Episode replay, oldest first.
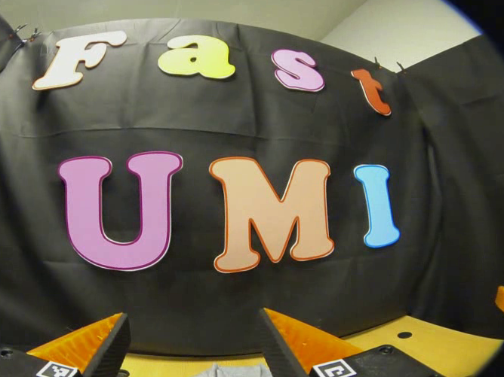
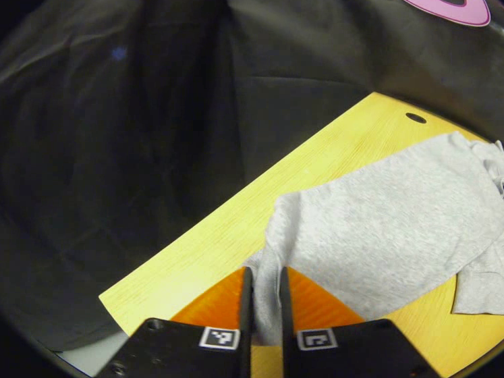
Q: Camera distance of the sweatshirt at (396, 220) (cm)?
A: 16.8 cm
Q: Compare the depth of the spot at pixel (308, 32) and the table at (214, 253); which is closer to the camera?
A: the table at (214, 253)
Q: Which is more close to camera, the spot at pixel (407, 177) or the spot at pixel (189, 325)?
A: the spot at pixel (189, 325)
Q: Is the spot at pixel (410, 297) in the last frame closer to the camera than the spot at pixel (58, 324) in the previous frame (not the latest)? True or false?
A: true
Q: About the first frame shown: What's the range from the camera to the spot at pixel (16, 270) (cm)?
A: 35.0 cm
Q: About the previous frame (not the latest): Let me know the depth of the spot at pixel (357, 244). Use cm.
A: 61.9 cm
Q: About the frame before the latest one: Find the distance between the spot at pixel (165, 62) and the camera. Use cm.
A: 58.6 cm
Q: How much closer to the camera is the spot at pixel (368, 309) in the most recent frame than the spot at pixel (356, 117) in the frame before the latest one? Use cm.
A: 61.9 cm
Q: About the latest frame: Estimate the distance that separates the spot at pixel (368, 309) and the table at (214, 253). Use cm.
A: 12.9 cm
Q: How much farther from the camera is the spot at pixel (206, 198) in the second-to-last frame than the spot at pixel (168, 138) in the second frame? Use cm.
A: 9.7 cm
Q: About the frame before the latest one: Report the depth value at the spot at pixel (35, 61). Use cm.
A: 44.6 cm
